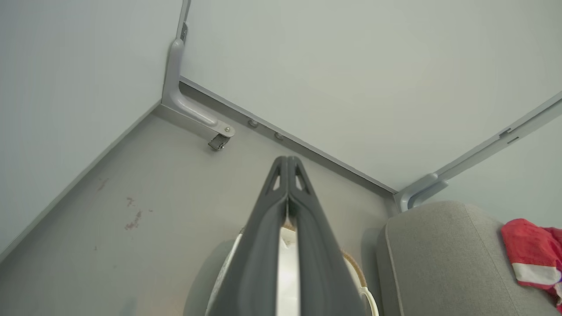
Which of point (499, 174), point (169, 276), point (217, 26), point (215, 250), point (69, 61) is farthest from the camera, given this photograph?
point (499, 174)

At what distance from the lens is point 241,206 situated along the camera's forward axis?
0.578 meters

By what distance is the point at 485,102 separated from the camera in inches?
23.32

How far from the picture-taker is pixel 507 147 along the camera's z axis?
26.65 inches

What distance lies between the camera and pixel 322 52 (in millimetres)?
559

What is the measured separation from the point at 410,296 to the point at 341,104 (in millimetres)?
525

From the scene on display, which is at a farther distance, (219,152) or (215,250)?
(219,152)

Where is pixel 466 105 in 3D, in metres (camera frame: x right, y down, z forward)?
(0.537, -0.128, 0.604)

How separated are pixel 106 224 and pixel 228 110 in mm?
507

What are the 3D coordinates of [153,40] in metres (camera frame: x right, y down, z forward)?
(-0.237, -0.200, 0.381)

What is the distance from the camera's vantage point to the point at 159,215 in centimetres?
46.6

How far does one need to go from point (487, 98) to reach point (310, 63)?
1.691 ft

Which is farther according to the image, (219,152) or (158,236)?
(219,152)

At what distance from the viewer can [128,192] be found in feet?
1.514

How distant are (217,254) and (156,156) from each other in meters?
0.291

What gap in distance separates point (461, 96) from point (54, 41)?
839 mm

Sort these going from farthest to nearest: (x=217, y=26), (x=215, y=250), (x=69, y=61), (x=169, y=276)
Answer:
(x=217, y=26) → (x=215, y=250) → (x=169, y=276) → (x=69, y=61)

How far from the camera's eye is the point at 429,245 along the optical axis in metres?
0.502

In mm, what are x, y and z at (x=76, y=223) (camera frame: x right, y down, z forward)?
(-394, 142, 383)

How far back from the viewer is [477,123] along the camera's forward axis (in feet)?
2.096

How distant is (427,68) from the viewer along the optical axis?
1.810 ft

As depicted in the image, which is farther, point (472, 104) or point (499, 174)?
point (499, 174)

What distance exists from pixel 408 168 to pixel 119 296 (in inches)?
35.36
